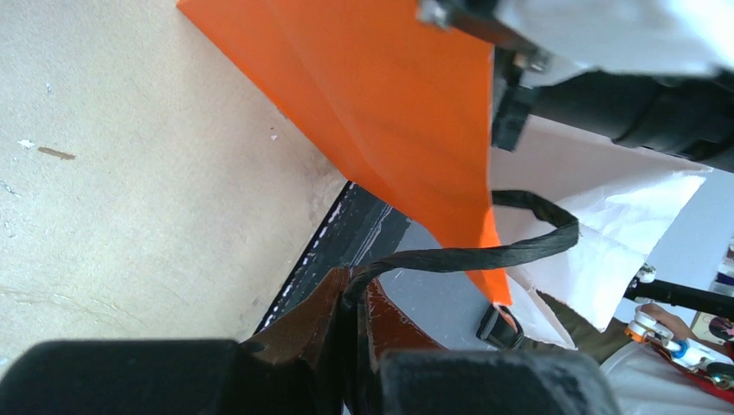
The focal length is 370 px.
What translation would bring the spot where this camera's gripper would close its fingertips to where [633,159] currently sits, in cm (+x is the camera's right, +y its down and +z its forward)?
(16.0, -5.5, 6.6)

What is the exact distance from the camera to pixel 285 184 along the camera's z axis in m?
0.352

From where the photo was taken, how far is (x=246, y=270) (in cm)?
35.2

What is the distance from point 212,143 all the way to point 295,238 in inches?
4.91

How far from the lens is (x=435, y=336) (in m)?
0.601

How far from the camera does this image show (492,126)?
106 mm

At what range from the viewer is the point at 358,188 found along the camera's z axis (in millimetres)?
408

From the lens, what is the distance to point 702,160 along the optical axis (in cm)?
11.7

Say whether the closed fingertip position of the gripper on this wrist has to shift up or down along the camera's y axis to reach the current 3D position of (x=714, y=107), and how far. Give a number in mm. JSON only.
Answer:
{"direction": "up", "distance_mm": 54}

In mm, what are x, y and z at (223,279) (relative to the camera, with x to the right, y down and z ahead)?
(-137, 63, 340)

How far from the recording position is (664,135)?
0.372ft

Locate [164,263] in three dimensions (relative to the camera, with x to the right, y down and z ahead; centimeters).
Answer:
(-17.0, 4.3, 30.2)

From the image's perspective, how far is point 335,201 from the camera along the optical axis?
15.79 inches

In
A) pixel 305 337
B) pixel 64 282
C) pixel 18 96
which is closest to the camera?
pixel 305 337

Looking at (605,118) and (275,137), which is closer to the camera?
(605,118)

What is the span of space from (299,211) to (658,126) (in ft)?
1.004

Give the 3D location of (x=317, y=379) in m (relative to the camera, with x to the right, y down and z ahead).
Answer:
(-0.010, 0.030, 0.067)

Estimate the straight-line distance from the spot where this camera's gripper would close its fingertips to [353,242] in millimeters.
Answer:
276

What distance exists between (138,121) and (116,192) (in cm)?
5.4

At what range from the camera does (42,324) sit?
260 mm

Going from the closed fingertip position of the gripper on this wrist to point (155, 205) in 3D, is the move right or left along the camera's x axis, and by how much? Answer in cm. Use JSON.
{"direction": "left", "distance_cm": 16.0}

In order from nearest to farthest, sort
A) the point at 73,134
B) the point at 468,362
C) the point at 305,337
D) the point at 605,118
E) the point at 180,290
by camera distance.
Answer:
the point at 468,362 < the point at 305,337 < the point at 605,118 < the point at 73,134 < the point at 180,290

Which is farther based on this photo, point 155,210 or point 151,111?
point 155,210

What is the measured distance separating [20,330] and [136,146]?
148mm

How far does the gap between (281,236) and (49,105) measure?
0.199m

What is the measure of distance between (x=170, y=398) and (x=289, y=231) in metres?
0.346

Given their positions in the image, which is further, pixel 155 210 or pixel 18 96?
pixel 155 210
